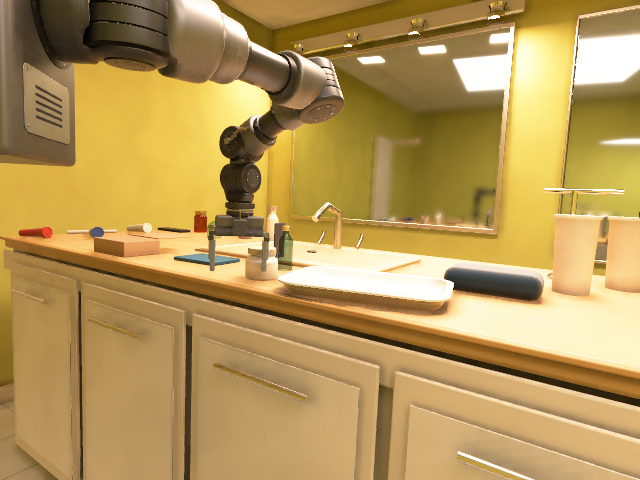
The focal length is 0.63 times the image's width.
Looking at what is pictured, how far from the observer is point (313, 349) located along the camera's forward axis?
83.0 cm

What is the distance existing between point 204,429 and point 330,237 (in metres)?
2.447

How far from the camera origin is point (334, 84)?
30.49 inches

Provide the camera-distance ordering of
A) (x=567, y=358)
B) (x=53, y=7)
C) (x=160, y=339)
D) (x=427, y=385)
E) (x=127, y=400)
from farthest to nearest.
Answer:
(x=127, y=400), (x=160, y=339), (x=427, y=385), (x=567, y=358), (x=53, y=7)

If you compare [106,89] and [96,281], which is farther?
[106,89]

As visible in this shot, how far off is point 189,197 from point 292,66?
250.4 centimetres

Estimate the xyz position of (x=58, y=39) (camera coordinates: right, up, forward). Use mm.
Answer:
(-296, 227, 462)

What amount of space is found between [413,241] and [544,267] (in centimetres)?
86.1

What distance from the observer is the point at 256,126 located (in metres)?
0.875

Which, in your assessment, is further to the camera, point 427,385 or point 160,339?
point 160,339

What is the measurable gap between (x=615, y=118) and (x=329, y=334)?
2358mm

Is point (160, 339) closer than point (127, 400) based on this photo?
Yes

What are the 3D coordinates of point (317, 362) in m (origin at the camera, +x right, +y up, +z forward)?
(-0.005, -0.248, 0.825)

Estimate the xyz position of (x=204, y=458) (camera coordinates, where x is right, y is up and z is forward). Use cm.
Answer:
(-29.2, -55.2, 102.9)

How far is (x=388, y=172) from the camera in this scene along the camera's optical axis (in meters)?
3.043

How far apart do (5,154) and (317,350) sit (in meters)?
0.606

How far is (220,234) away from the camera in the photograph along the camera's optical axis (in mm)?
938

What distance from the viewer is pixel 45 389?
1507mm

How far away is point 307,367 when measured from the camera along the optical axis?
2.756ft

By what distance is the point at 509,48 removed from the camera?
8.351 ft

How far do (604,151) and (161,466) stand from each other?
103.52 inches

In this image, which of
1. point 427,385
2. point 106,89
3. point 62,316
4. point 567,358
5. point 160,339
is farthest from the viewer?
point 106,89

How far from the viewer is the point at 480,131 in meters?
2.672
